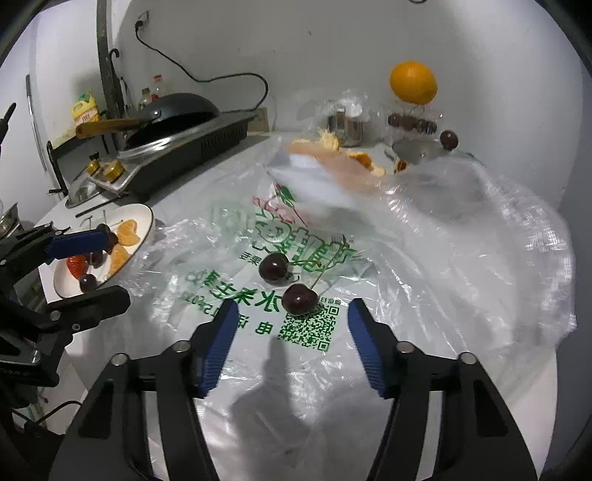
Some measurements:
the white plate vs the dark cherry seen at 299,299 nearer:
The dark cherry
the whole orange vs the plastic bag seen at 451,252 nearer:
The plastic bag
